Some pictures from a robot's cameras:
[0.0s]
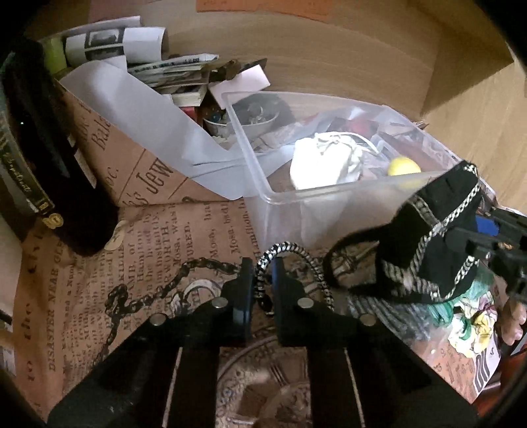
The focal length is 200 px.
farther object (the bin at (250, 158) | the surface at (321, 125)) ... surface at (321, 125)
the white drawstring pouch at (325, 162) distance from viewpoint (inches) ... 6
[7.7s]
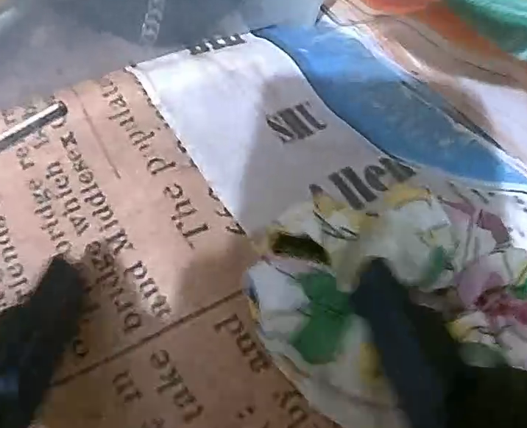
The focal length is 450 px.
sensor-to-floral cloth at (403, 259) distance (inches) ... 5
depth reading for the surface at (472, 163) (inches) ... 7
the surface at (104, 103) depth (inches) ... 6
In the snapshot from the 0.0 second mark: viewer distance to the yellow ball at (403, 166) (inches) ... 8
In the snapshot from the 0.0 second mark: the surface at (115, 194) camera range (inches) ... 6
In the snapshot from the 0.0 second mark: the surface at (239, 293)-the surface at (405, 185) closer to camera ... surface at (239, 293)
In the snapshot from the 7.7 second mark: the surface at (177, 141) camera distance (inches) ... 6
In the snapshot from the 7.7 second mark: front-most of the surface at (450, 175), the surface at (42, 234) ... surface at (42, 234)
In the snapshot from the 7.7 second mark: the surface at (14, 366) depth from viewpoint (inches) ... 3
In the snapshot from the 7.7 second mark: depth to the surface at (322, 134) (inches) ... 7
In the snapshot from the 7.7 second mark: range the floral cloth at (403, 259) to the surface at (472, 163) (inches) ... 3
